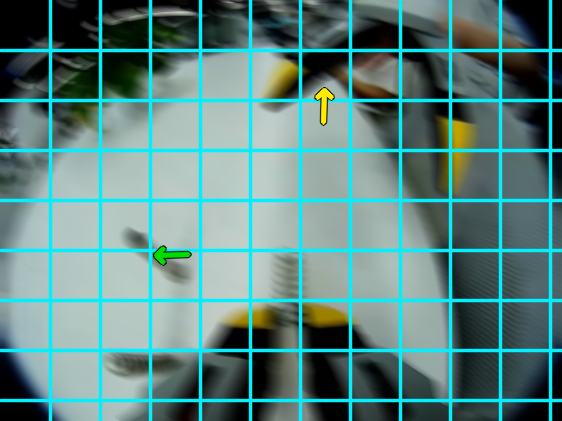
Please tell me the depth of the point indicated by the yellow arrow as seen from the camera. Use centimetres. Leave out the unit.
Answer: 35.2
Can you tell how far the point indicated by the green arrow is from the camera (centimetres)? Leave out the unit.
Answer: 10.2
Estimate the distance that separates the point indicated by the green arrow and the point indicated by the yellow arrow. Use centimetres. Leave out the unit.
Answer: 41.5
